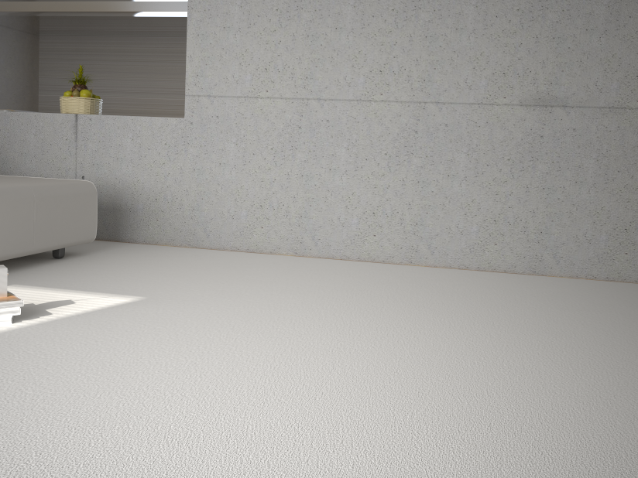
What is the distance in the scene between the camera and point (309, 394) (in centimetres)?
230

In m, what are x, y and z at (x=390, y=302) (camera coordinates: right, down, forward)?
(0.39, 0.34, 3.74)

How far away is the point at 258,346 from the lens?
2823 millimetres

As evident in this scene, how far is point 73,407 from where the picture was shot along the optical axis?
2133mm

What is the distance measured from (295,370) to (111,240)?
3482mm

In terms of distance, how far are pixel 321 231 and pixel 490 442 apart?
3.28 metres

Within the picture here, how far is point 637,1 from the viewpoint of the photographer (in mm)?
4408

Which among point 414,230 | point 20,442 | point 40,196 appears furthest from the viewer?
point 414,230

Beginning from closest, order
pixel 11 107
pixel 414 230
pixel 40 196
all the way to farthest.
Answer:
pixel 40 196 → pixel 414 230 → pixel 11 107

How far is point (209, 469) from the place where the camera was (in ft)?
5.78

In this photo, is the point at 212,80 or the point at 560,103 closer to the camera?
the point at 560,103

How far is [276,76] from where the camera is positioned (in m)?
5.10

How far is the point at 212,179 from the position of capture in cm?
533

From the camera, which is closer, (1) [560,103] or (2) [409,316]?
(2) [409,316]

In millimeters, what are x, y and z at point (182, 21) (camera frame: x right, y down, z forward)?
(-1923, -3070, 9571)

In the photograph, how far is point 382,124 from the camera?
194 inches

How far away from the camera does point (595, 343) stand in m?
3.06

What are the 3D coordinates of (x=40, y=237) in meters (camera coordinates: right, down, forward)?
(-1.73, -0.01, 4.34)

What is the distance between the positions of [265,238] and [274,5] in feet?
5.77

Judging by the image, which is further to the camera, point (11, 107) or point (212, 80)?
point (11, 107)

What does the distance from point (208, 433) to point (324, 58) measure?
358 centimetres

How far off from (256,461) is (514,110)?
3.58 m

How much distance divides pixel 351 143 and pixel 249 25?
1188 millimetres
